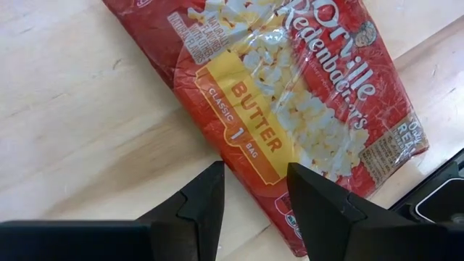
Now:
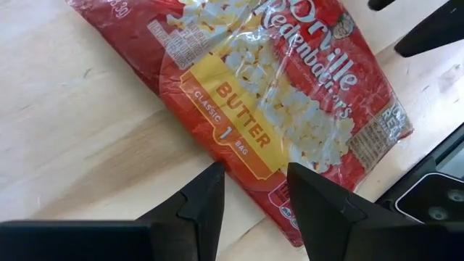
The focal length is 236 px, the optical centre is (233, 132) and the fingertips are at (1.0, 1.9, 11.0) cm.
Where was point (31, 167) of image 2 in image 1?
[58, 156]
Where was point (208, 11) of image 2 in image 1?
[230, 8]
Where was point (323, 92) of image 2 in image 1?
[339, 100]
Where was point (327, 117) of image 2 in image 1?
[341, 126]
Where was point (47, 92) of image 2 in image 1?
[78, 81]
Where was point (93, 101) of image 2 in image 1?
[120, 93]
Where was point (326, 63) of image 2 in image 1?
[345, 71]
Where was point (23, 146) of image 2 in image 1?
[52, 135]
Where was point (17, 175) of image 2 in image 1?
[44, 165]
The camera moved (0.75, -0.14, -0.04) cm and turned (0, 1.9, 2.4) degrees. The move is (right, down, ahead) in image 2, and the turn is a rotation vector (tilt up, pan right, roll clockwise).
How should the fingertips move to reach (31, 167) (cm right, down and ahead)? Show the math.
Match in image 1: (58, 156)
Lens distortion: small
Without the rotation = (58, 156) rotated by (0, -1.9, -2.4) degrees = (47, 164)
Disparity in x = 47 − 31 = 16 px
Pixels from centre = 47 − 233 = -186 px
Depth = (focal length × move right − pixels from centre × move ahead) ÷ disparity = (236 × 0.75 − (-186) × (-0.04)) ÷ 16 = (177 − 7.44) ÷ 16 = 169.56 ÷ 16 = 10.6 cm
Right of the camera = (x − centre x) × depth ÷ focal length = (31 − 233) × 10.6 ÷ 236 = -9.1 cm
Down from the camera = (y − centre y) × depth ÷ focal length = (167 − 132) × 10.6 ÷ 236 = 1.6 cm
Offset = (right, down, depth) − fingertips = (-9.1, 1.6, 10.6) − (1.0, 1.9, 11.0) = (-10.1, -0.3, -0.4) cm
Would closing now pinch that exact spot? no
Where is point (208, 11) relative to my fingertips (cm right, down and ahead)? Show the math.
Match in image 1: (230, 8)
Lens distortion: small
Without the rotation = (230, 8) rotated by (0, -1.9, -2.4) degrees = (217, 8)
Disparity in x = 217 − 208 = 9 px, too small to triangulate
Depth by eye ≈ 10.0 cm
Right of the camera = (x − centre x) × depth ÷ focal length = (208 − 233) × 10.0 ÷ 236 = -1.1 cm
Down from the camera = (y − centre y) × depth ÷ focal length = (11 − 132) × 10.0 ÷ 236 = -5.1 cm
Offset = (right, down, depth) − fingertips = (-1.1, -5.1, 10.0) − (1.0, 1.9, 11.0) = (-2.1, -7.0, -1.0) cm
Would closing now pinch that exact spot? no
